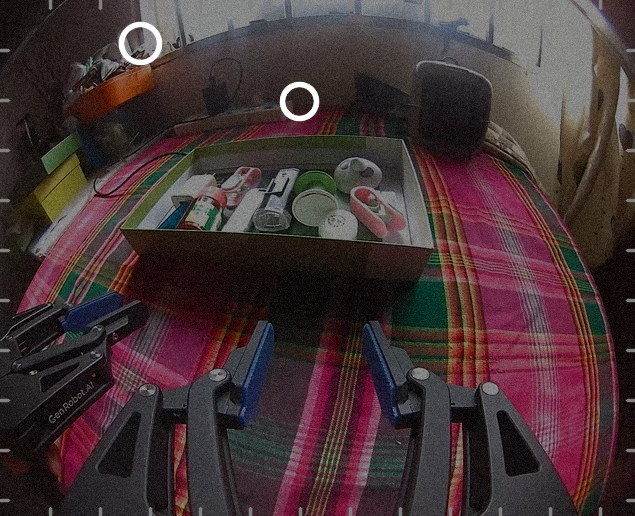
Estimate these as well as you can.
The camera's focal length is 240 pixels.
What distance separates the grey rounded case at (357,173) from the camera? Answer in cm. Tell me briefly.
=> About 20.3 centimeters.
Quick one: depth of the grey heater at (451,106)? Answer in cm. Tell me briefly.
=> Its depth is about 23.2 centimeters.
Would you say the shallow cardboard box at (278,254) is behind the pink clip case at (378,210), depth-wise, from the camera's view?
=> no
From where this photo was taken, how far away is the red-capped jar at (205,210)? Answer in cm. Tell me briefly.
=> Roughly 16.8 centimeters from the viewpoint.
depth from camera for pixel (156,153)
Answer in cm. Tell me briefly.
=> Pixel (156,153) sits about 37.1 centimeters away.
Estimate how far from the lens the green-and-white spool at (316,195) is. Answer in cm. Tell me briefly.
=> Looks like 16.6 centimeters.
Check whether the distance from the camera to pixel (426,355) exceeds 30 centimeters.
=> no
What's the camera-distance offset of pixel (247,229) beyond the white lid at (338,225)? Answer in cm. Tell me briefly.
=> By about 2.6 centimeters.
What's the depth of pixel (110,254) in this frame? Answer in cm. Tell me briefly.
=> It's 19.4 centimeters away.
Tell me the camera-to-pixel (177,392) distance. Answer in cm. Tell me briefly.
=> Maybe 6.8 centimeters.
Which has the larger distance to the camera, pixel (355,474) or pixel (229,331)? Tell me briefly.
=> The more distant is pixel (229,331).
